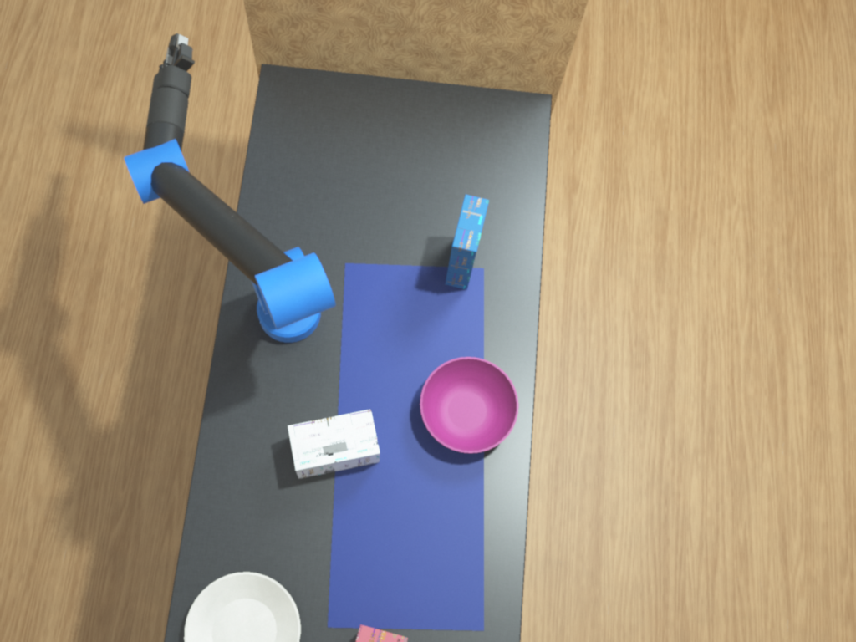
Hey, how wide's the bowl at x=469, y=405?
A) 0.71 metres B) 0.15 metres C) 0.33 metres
B
